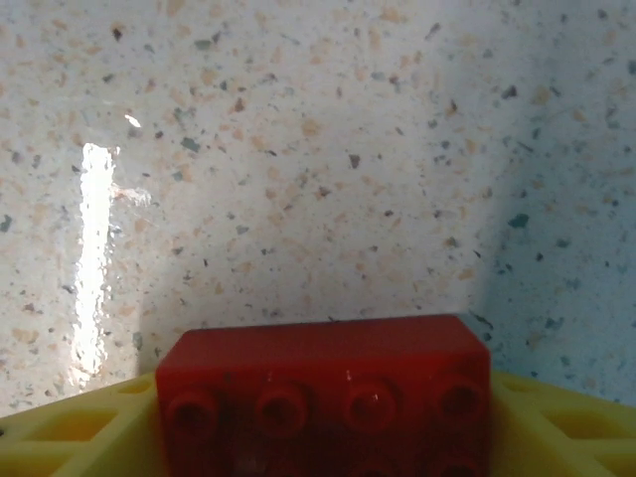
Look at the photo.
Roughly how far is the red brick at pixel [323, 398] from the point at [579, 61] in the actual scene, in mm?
86 millimeters
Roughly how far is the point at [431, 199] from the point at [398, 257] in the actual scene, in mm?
15 millimeters
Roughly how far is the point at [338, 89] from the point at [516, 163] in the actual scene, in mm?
42 millimeters
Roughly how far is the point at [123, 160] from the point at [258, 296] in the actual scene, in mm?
41 millimeters
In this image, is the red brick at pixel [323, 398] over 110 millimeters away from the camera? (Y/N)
N
